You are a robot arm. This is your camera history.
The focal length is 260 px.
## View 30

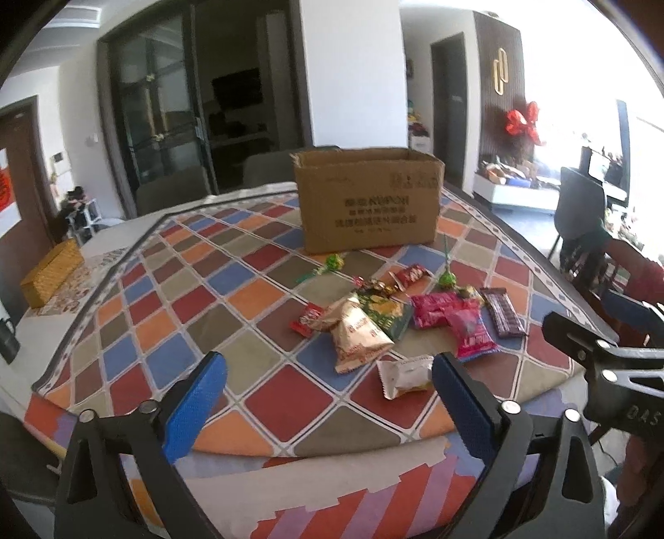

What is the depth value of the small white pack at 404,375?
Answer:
roughly 21.0 cm
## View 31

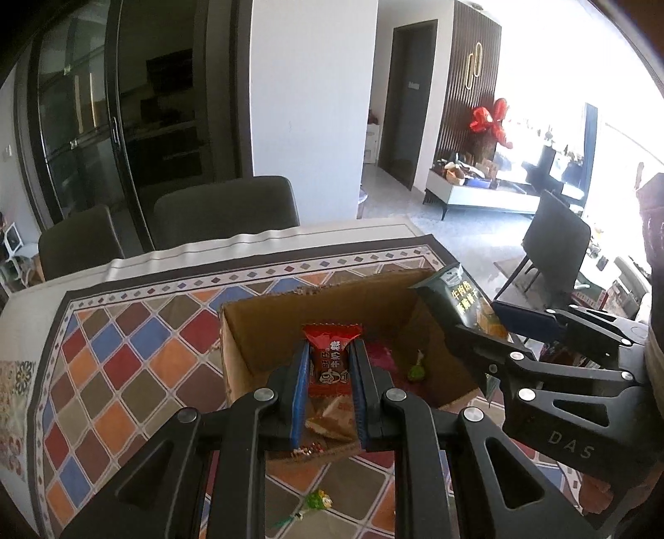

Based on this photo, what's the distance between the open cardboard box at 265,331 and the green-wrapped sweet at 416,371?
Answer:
roughly 19.9 cm
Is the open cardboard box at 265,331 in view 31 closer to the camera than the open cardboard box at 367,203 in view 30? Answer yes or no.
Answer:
yes
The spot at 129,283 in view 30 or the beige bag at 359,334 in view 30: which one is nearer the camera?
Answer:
the beige bag at 359,334 in view 30
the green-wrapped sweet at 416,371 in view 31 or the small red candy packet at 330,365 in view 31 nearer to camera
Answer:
the small red candy packet
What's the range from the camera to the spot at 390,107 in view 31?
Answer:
roughly 270.0 cm
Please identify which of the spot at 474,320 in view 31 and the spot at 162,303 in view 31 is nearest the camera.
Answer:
the spot at 474,320 in view 31
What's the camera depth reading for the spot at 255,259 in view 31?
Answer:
roughly 50.8 cm
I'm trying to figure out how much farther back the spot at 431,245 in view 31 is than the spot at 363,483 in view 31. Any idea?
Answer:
roughly 35.5 cm
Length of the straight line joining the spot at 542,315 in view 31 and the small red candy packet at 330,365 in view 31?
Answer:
roughly 13.1 cm
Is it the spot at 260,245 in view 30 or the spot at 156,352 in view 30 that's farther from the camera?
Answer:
the spot at 260,245 in view 30
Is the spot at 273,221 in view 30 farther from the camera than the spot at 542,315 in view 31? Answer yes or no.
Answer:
yes
